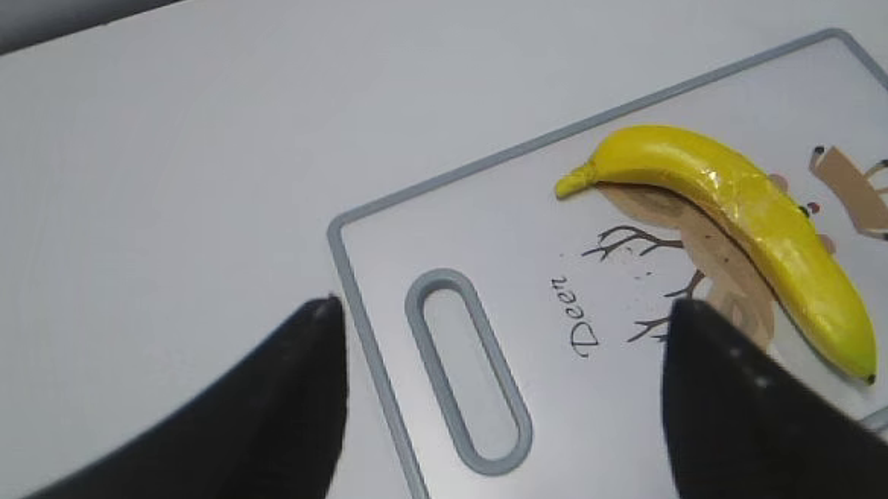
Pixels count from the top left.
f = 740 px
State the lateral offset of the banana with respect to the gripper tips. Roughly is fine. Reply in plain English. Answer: It comes to 10 centimetres right.
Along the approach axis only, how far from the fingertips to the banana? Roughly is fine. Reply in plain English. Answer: About 29 centimetres, forward only.
